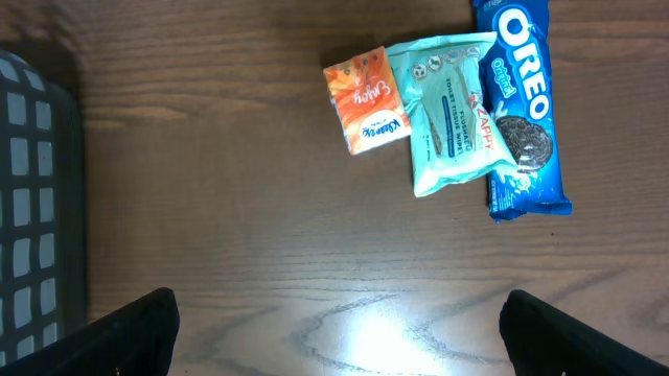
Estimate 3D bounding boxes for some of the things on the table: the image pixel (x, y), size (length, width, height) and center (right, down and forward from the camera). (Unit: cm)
1. light blue plastic packet: [455, 140]; [12.2, 7.9, 4.9]; [9.4, -6.1, 27.3] cm

